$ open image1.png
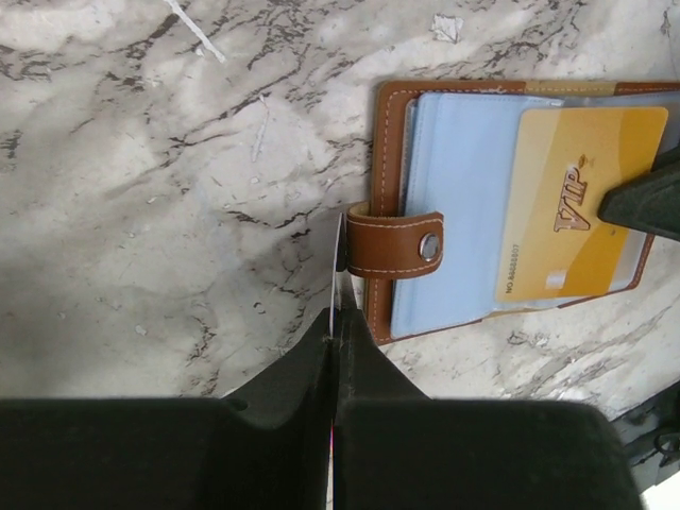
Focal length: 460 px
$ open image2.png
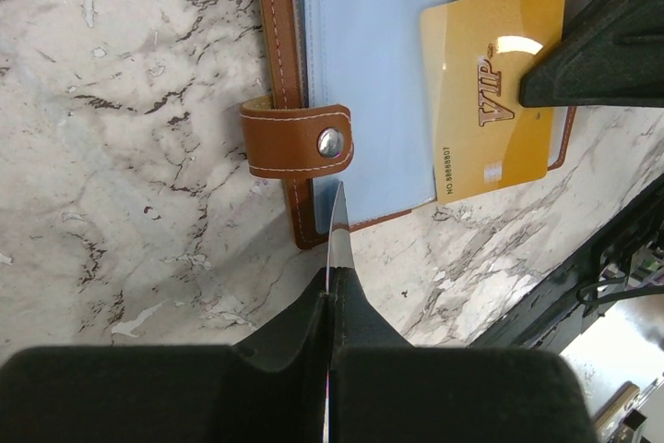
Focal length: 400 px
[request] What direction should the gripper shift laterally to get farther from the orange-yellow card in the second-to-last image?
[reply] Left
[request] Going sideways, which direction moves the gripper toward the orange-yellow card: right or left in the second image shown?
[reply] Right
